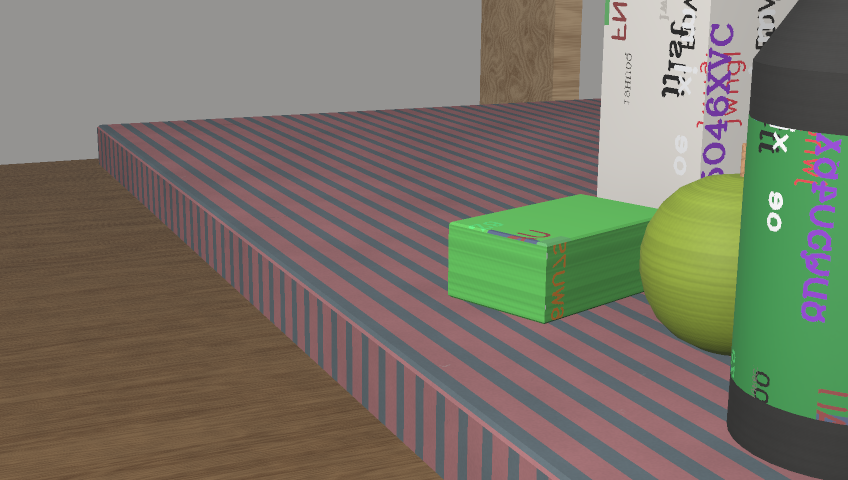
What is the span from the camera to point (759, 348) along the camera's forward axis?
0.301m

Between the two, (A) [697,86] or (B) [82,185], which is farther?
(B) [82,185]

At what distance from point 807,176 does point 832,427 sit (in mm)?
61

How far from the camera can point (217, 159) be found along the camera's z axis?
2.345 ft

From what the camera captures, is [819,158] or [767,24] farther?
[767,24]

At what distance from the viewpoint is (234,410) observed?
2.136 meters

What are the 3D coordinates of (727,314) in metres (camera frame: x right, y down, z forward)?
(0.089, 0.022, 0.356)

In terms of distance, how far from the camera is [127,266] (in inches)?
120.94

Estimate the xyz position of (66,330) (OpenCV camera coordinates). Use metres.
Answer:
(-0.759, 0.192, 2.565)

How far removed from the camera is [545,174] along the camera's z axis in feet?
2.221

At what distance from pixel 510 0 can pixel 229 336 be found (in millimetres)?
1050

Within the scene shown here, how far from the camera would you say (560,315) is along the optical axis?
41.5 cm

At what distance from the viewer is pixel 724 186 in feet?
1.200

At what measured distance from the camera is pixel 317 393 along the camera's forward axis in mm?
2219

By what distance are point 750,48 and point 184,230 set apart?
1.020 ft

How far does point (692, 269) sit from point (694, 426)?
53 millimetres

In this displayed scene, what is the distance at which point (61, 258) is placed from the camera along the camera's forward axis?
10.314ft

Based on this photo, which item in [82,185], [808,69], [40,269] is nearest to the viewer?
[808,69]

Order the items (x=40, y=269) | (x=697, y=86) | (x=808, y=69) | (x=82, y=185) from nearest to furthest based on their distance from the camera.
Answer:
(x=808, y=69)
(x=697, y=86)
(x=40, y=269)
(x=82, y=185)

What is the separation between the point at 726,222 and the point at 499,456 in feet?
0.325

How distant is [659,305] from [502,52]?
262.1cm

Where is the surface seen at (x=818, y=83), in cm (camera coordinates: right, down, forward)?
(9.0, -3.6, 27.6)

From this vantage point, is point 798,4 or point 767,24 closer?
point 798,4
